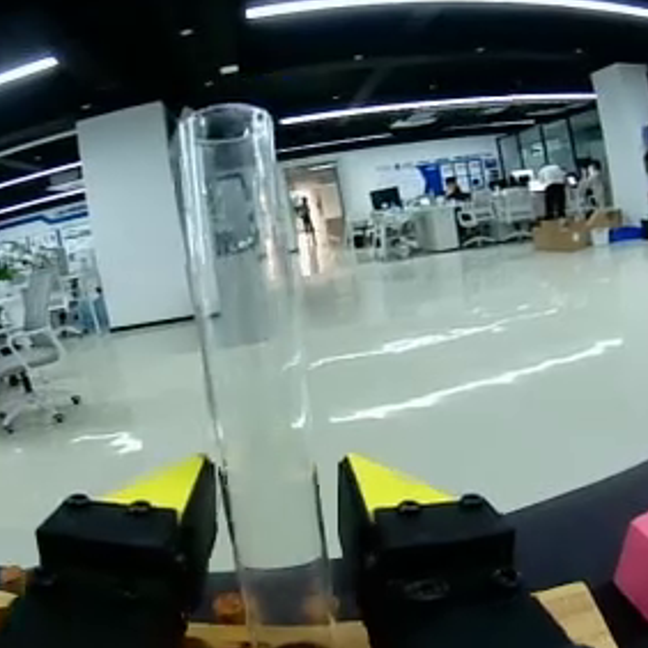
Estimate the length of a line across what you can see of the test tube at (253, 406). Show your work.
True size ~ 2.1 cm
Edges: (213, 411), (306, 400)
Apparent size = sqrt((306 - 213)**2 + (411 - 400)**2) = 94 px
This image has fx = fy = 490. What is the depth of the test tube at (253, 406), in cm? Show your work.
Distance from the camera = focal length * true size / apparent size = 490 * 2.1 / 94 = 10.9 cm
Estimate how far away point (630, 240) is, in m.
4.962
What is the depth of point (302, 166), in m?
5.343
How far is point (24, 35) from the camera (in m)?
2.925
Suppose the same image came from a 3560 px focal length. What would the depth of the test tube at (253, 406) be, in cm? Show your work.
Distance from the camera = focal length * true size / apparent size = 3560 * 2.1 / 94 = 79.5 cm
